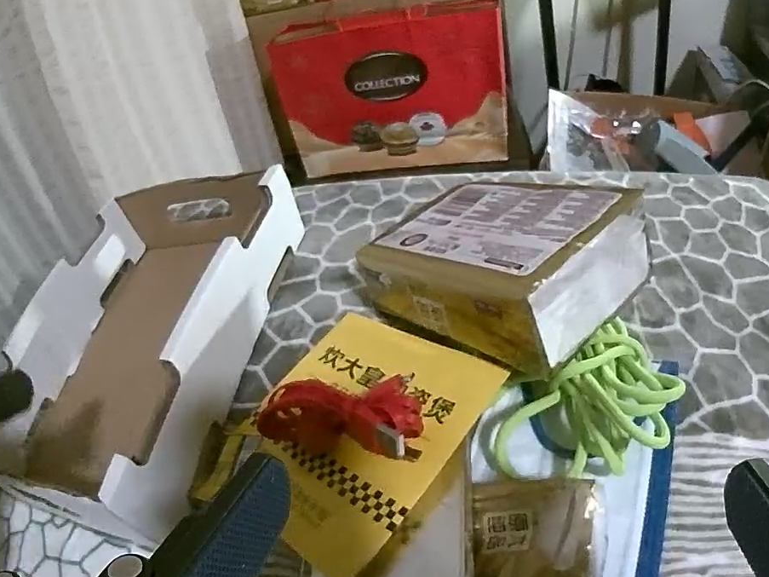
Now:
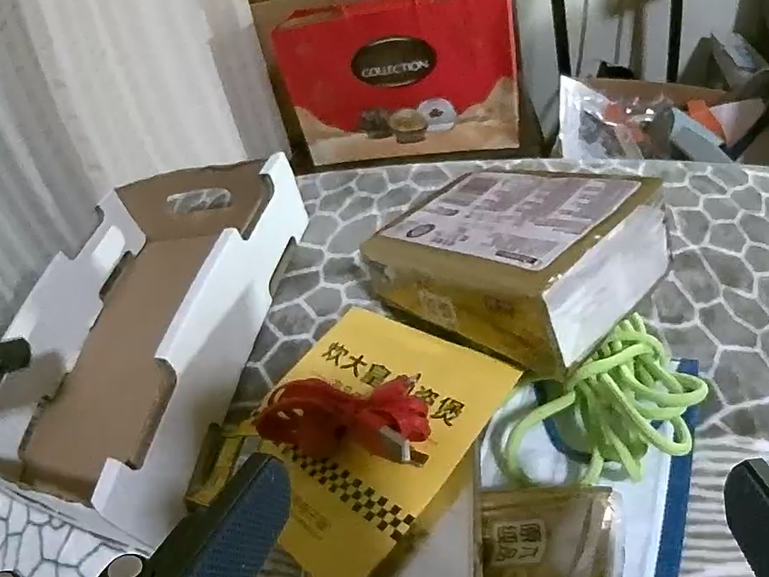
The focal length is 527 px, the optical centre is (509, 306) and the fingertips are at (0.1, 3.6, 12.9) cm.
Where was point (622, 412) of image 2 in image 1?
[604, 409]
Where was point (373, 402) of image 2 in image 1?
[369, 400]
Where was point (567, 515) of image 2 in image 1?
[553, 504]
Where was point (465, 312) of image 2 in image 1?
[456, 315]
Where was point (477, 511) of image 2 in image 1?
[468, 503]
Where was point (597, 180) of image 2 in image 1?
[581, 191]
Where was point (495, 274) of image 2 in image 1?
[484, 280]
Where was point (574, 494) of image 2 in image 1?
[559, 486]
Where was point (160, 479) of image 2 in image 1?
[165, 475]
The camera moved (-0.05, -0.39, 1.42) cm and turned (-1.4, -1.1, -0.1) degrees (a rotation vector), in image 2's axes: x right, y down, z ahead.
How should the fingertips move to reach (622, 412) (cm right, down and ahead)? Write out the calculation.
Match in image 1: (604, 409)
Lens distortion: small
With the camera's turn undone = (604, 409) rotated by (1.4, 1.1, 0.1) degrees = (614, 396)
Disparity in y = 396 - 412 = -16 px
Pixels from centre = 396 - 306 = 90 px
Depth = (focal length × move down - pixels from centre × move ahead) / disparity = (527 × (-0.39) - 90 × 1.42) / (-16) = (-205.53 - 127.8) / (-16) = -333.33 / (-16) = 20.8 cm
Right of the camera ≈ 4.6 cm
Down from the camera ≈ 4.3 cm
Offset = (right, down, depth) - fingertips = (4.6, 4.3, 20.8) - (0.1, 3.6, 12.9) = (4.5, 0.7, 7.9) cm
If I closed now, would that point be between the fingertips? no
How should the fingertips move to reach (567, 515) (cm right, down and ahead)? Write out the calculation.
Match in image 1: (553, 504)
Lens distortion: small
With the camera's turn undone = (553, 504) rotated by (1.4, 1.1, 0.1) degrees = (562, 490)
Disparity in y = 490 - 515 = -25 px
Pixels from centre = 490 - 306 = 184 px
Depth = (focal length × move down - pixels from centre × move ahead) / disparity = (527 × (-0.39) - 184 × 1.42) / (-25) = (-205.53 - 261.28) / (-25) = -466.81 / (-25) = 18.7 cm
Right of the camera ≈ 2.2 cm
Down from the camera ≈ 7.9 cm
Offset = (right, down, depth) - fingertips = (2.2, 7.9, 18.7) - (0.1, 3.6, 12.9) = (2.1, 4.3, 5.8) cm
If I closed now, would that point be between the fingertips? no
